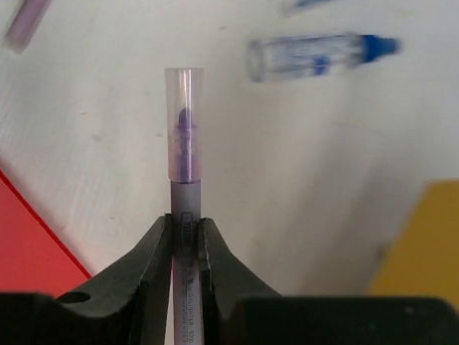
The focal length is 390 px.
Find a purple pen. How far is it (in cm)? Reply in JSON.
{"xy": [22, 28], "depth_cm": 25.5}
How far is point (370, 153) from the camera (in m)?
0.346
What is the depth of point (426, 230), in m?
0.220
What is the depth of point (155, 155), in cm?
28.9
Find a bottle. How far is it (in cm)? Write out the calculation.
Position in the image: (280, 58)
Endpoints: (322, 36), (325, 74)
Apparent size = √((325 − 322)² + (74 − 36)²) = 38 px
Actual size ≈ 3.1 cm
Distance from the camera = focal length × actual size / apparent size = 390 × 3.1 / 38 = 31.8 cm
